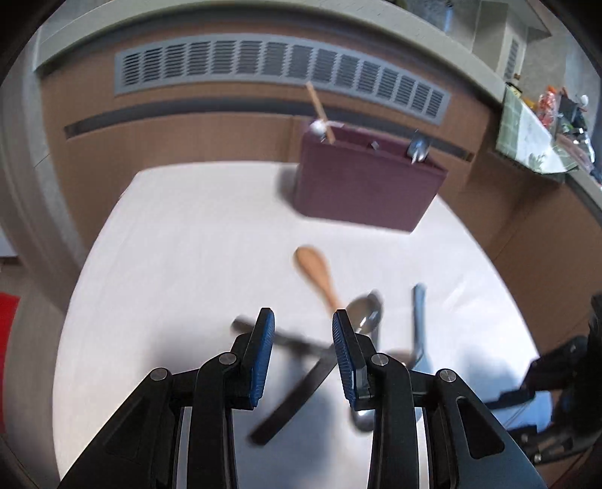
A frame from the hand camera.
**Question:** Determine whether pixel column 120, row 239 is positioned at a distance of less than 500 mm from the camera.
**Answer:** yes

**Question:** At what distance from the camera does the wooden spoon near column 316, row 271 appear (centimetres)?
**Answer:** 22.4 cm

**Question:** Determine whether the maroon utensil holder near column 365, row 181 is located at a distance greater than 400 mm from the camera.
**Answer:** no

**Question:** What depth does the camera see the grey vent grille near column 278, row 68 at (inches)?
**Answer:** 10.1 in

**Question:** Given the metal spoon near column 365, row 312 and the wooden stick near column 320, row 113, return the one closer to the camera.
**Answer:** the metal spoon

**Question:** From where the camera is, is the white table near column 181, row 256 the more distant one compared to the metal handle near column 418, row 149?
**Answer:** no

